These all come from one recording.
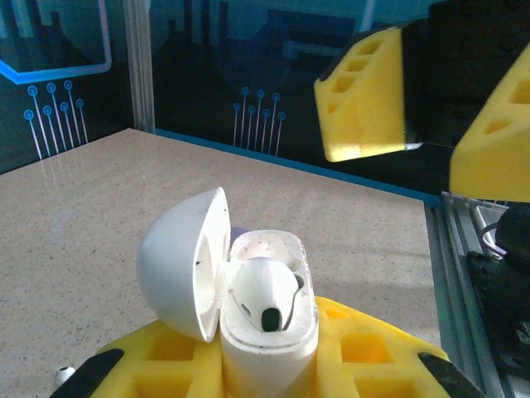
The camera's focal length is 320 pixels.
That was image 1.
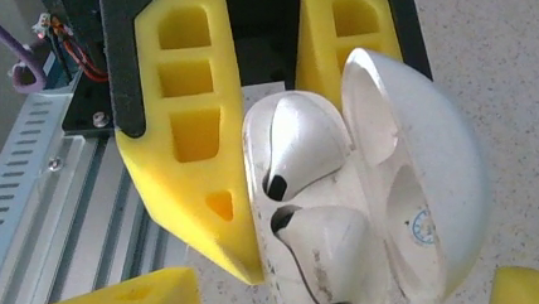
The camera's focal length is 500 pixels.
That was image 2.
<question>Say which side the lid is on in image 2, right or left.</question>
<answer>right</answer>
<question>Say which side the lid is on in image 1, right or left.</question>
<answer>left</answer>
